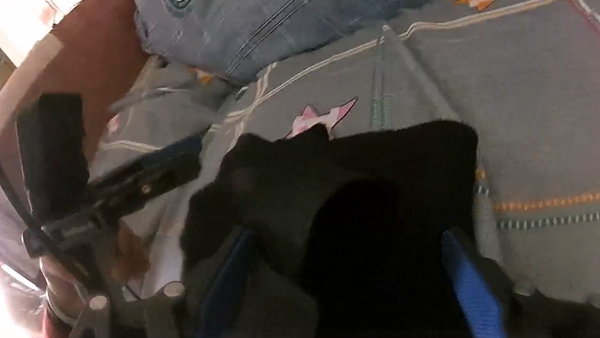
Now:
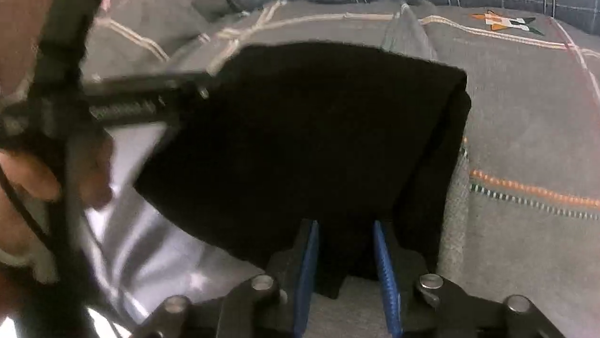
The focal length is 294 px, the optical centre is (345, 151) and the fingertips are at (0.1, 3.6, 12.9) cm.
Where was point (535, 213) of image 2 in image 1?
[584, 228]
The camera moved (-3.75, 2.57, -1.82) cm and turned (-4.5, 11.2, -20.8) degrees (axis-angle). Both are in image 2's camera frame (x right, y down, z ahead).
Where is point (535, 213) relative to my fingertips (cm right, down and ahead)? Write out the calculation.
In image 1: (584, 228)
Lens distortion: too large to triangulate
Depth ≈ 14.3 cm
Right of the camera ≈ 11.0 cm
Down from the camera ≈ 3.7 cm
From the fingertips = (right, down, depth) − fingertips = (11.0, 3.7, 14.3) − (0.1, 3.6, 12.9) = (10.9, 0.1, 1.4) cm
Between the fingers? no
